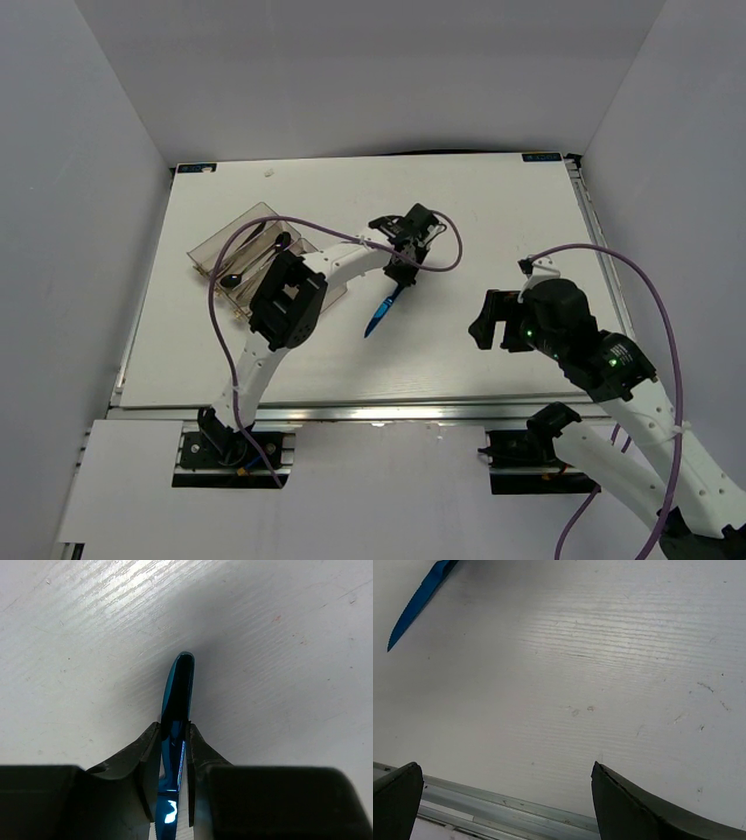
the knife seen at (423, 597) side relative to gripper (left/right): left
